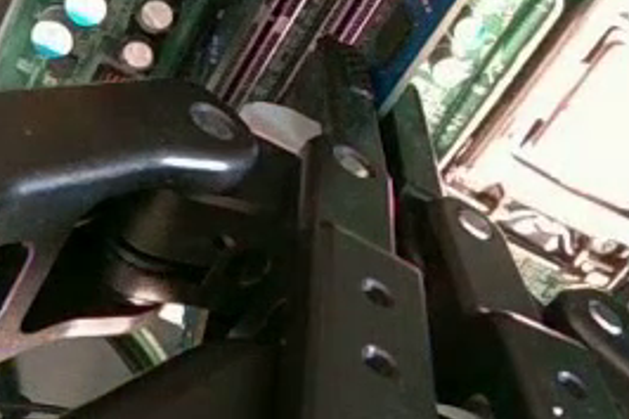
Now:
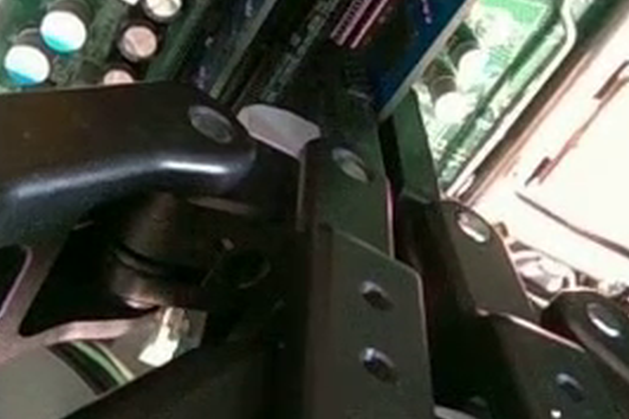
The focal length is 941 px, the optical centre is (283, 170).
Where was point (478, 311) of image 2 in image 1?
on the gripper
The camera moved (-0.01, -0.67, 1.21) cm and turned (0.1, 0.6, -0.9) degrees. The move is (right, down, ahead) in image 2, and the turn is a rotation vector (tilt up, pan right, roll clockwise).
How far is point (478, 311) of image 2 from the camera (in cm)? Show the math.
Same point in image 1: it moves with the camera, so can't triangulate
Depth: about 11.0 cm
